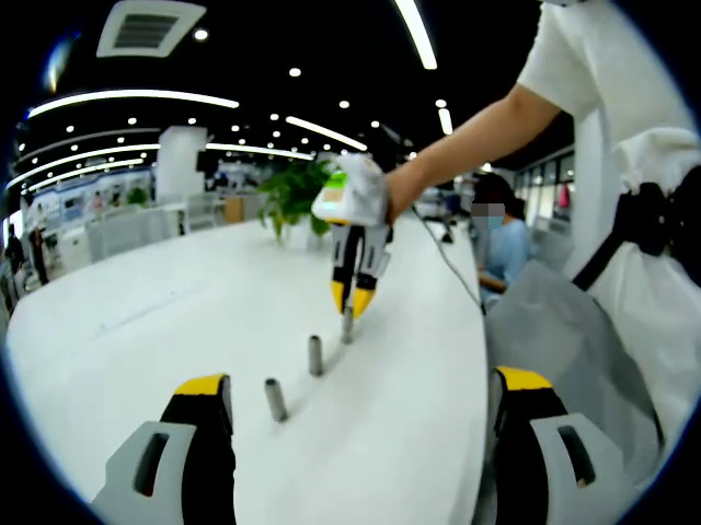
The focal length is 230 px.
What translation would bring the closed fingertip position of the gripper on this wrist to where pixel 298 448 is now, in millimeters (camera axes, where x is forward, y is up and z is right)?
(47, -110, -59)

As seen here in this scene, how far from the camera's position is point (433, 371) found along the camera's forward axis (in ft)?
0.919

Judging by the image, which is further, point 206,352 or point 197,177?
point 197,177

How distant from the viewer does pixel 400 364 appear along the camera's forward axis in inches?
11.49

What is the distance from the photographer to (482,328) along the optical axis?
382 millimetres

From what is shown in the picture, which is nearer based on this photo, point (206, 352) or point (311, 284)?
point (206, 352)

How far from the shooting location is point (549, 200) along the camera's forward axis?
3.411 m

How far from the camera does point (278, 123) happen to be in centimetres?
463.6

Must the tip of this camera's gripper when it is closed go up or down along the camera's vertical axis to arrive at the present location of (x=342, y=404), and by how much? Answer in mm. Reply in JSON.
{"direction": "down", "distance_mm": 91}

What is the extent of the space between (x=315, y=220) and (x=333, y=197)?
0.472 metres

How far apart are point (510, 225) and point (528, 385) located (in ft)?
3.812

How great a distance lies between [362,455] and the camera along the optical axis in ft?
0.534

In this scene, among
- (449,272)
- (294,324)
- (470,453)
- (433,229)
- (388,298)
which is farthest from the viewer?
(433,229)

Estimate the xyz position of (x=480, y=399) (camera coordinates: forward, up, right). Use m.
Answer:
(0.225, -0.163, 0.151)

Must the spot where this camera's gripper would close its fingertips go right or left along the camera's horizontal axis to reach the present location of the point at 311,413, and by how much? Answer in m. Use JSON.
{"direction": "left", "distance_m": 0.052}

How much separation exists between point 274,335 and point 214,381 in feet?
0.850

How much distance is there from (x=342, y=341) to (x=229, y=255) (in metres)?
0.526

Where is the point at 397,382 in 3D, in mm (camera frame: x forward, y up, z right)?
(261, -141, 48)

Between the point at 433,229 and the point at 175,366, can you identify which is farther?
the point at 433,229

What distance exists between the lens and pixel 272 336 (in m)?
0.325

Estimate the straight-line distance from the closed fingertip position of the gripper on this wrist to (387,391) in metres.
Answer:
0.160

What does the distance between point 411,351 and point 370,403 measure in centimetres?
11.4

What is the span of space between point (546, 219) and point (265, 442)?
2253 mm

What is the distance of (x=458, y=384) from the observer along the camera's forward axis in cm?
25.4

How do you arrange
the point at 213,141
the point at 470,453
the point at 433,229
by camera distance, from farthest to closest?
the point at 213,141 > the point at 433,229 > the point at 470,453

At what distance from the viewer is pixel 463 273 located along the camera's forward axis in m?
0.661

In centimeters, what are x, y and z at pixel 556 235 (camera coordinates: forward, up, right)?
(94.3, 18.2, 111.6)
